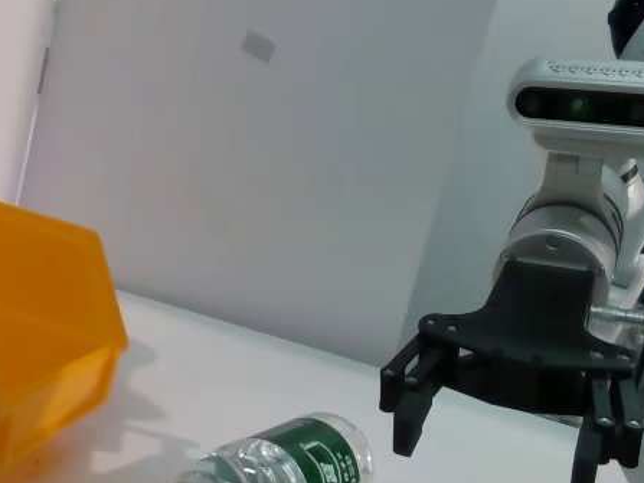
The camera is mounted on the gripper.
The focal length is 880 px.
Is the distance from the camera to pixel 432,299 smaller than the distance from the camera to pixel 510,355?
Options: Yes | No

No

Check whether pixel 330,23 lies at a greater depth than pixel 533,35.
Options: No | Yes

No

Need depth of pixel 492,424 from the camera.
Options: 361 millimetres | 738 millimetres

738 millimetres

